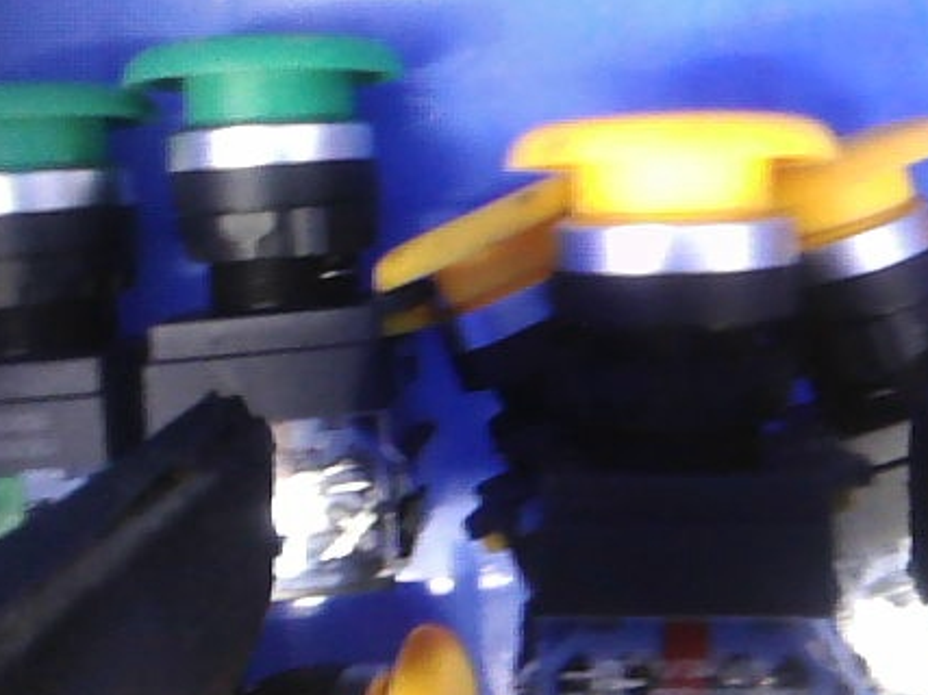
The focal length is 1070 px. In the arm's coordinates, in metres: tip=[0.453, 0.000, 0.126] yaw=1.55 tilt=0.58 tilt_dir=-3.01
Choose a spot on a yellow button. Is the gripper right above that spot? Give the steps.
Yellow button: pixel (668, 172)
Spot straight below the gripper: (576, 528)
Gap right in the picture ≈ 0.010 m
Gap up in the picture ≈ 0.037 m
Picture right, in the arm's axes = (cos(yaw), sin(yaw)) = (cos(1.55), sin(1.55)) = (0.021, 1.000)
Picture up, in the arm's axes = (-sin(yaw), cos(yaw)) = (-1.000, 0.021)
Move = gap right × picture right + gap up × picture up = 0.010 × (0.021, 1.000) + 0.037 × (-1.000, 0.021) = (-0.037, 0.011) m
Target = tip + move = (0.453, 0.000) + (-0.037, 0.011) = (0.416, 0.011) m
Distance to move = √((-0.037)² + 0.011²) = 0.039 m
Lined up (within 0.02 m)? 0.039 ≥ 0.02, so no
